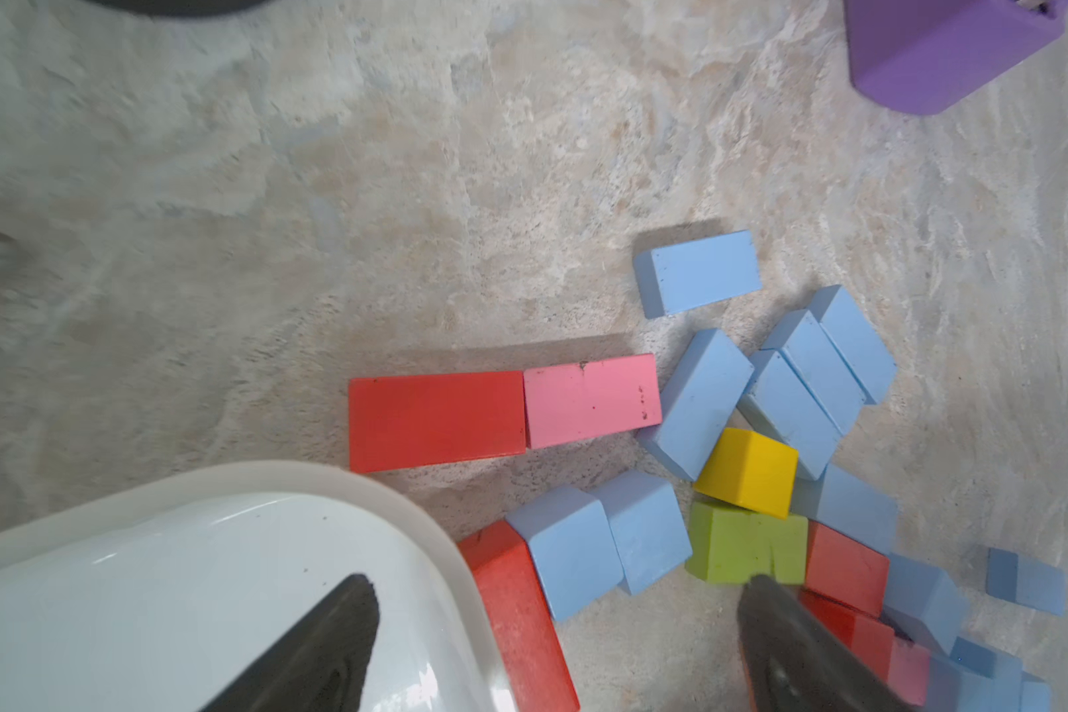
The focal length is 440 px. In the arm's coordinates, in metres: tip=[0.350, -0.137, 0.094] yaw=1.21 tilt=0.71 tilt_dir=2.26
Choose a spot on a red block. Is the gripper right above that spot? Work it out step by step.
Red block: at (496, 552)
Going straight down, the gripper lands at: (478, 511)
Offset right in the image ≈ 0.001 m
Offset up in the image ≈ -0.008 m
Image right, in the arm's axes = (cos(yaw), sin(yaw)) = (cos(1.21), sin(1.21)) = (0.353, 0.936)
Image up, in the arm's axes = (-sin(yaw), cos(yaw)) = (-0.936, 0.353)
Move = offset right * image right + offset up * image up = 0.001 * (0.353, 0.936) + (-0.008) * (-0.936, 0.353) = (0.008, -0.002) m
Goal = tip + move = (0.350, -0.137) + (0.008, -0.002) = (0.358, -0.139) m
Length of the move = sqrt(0.008^2 + (-0.002)^2) = 0.008 m
Lined up (within 0.02 m)? 0.008 < 0.02, so yes
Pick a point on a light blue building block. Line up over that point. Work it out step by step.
Light blue building block: at (704, 389)
Going straight down, the gripper lands at: (478, 511)
Offset right in the image ≈ 0.094 m
Offset up in the image ≈ 0.042 m
Image right, in the arm's axes = (cos(yaw), sin(yaw)) = (cos(1.21), sin(1.21)) = (0.353, 0.936)
Image up, in the arm's axes = (-sin(yaw), cos(yaw)) = (-0.936, 0.353)
Move = offset right * image right + offset up * image up = 0.094 * (0.353, 0.936) + 0.042 * (-0.936, 0.353) = (-0.006, 0.103) m
Goal = tip + move = (0.350, -0.137) + (-0.006, 0.103) = (0.344, -0.034) m
Length of the move = sqrt((-0.006)^2 + 0.103^2) = 0.103 m
Lined up already (within 0.02 m)? 0.103 >= 0.02, so no
